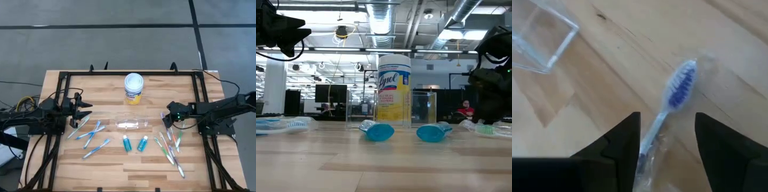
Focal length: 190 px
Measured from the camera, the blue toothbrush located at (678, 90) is 11.9 centimeters away.
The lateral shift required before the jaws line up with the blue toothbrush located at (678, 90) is 0.7 centimeters to the right.
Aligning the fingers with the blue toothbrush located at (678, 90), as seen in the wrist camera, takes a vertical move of 1.2 centimeters up.
